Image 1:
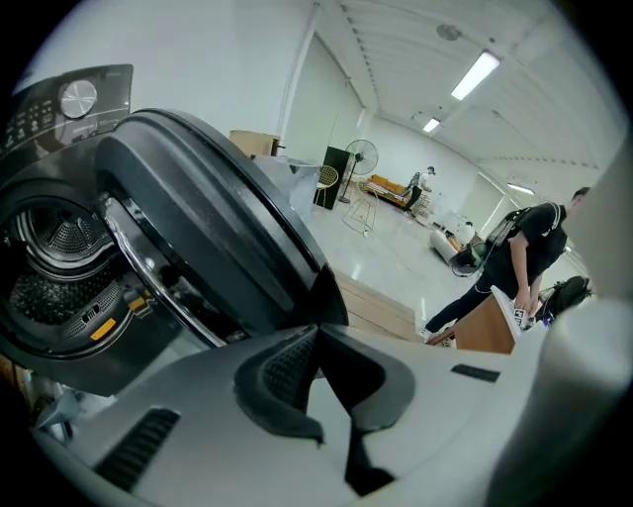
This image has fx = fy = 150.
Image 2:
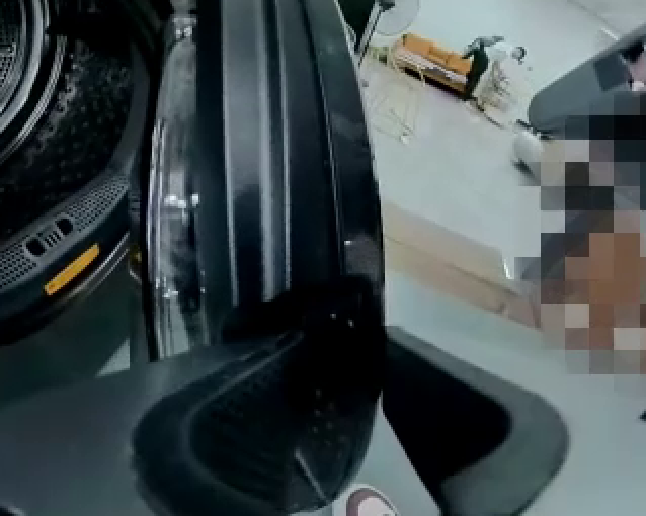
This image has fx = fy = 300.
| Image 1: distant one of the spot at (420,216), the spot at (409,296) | The spot at (420,216). |
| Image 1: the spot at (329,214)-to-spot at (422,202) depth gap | 1.64 m. |
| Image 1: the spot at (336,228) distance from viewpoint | 2.16 m. |
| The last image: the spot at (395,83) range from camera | 3.79 m. |
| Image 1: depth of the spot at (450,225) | 4.24 m. |
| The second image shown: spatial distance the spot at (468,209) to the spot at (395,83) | 2.78 m. |
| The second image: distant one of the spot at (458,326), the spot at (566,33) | The spot at (566,33). |
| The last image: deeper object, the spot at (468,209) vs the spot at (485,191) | The spot at (485,191). |
